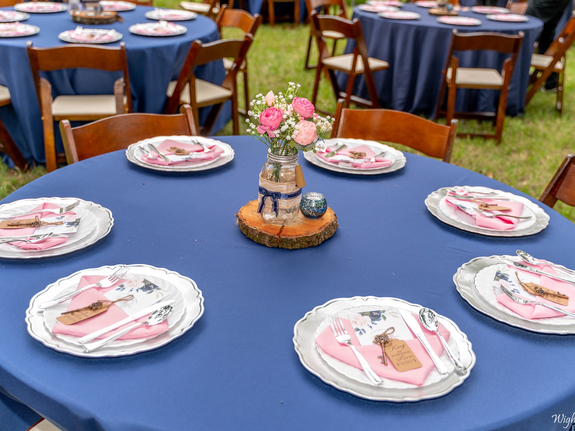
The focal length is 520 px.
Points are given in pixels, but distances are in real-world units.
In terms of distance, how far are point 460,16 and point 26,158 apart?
391cm

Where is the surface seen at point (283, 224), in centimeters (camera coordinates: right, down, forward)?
(-1, 2, 136)

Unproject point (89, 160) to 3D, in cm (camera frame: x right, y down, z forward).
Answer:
(-64, -18, 172)

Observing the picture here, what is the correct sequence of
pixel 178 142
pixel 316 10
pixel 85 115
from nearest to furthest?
pixel 178 142 < pixel 85 115 < pixel 316 10

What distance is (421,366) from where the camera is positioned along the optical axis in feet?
3.01

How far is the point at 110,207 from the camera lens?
4.75 feet

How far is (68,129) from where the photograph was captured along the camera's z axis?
1.80 m

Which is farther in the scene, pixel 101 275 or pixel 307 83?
pixel 307 83

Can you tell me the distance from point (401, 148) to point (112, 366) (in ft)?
11.8

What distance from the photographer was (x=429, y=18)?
15.3ft

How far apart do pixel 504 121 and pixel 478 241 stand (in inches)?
154

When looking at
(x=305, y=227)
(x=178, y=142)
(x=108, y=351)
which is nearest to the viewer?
(x=108, y=351)

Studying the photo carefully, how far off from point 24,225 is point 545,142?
4.28m

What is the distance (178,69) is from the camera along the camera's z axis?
3.54 metres

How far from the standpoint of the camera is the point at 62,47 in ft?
8.97

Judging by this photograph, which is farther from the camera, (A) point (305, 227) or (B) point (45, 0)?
(B) point (45, 0)

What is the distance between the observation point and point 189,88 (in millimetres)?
3417

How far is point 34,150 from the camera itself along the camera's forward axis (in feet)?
11.2

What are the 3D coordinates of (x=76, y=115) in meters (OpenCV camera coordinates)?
(-1.23, -0.59, 3.09)

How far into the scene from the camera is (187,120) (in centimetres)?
209

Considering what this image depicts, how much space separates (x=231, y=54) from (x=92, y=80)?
0.91 m

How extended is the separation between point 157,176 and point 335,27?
2.97m

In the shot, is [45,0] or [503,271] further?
[45,0]
